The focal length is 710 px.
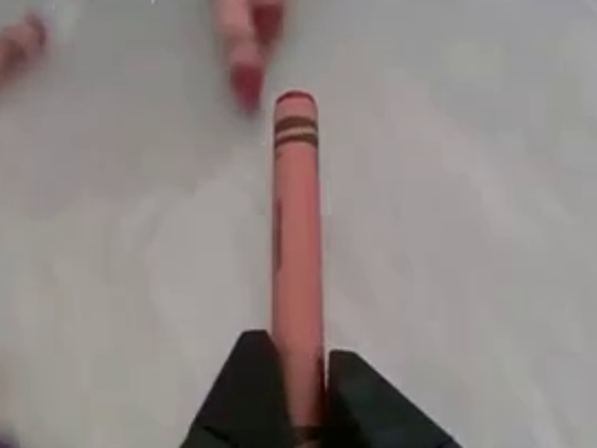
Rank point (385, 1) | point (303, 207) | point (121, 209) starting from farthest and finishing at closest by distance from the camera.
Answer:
point (385, 1)
point (121, 209)
point (303, 207)

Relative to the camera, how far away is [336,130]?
0.170 m

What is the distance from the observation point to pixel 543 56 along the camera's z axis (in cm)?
18.8

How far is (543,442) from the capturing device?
0.122 m

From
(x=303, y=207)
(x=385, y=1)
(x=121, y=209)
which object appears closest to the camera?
(x=303, y=207)

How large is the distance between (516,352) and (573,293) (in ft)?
0.061

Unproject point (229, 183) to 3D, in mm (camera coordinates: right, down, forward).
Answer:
(-16, -9, 158)

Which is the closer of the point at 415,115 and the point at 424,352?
the point at 424,352

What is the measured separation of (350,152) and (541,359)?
6.1 centimetres

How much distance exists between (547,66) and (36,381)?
14.1cm

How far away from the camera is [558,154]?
165 mm

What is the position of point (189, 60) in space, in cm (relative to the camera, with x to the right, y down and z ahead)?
(-2.8, -4.2, 18.5)

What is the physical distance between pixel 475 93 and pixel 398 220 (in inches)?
1.81

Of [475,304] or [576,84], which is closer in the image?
[475,304]

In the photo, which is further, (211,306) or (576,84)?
(576,84)

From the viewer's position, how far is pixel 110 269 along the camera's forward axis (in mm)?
142

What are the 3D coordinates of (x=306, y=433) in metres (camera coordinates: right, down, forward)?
(0.001, 0.027, 0.091)

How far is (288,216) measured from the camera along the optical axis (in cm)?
11.7

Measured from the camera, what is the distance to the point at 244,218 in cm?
15.2

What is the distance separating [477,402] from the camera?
126 millimetres

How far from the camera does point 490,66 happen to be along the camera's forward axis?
0.605 ft

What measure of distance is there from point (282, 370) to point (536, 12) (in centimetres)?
14.4
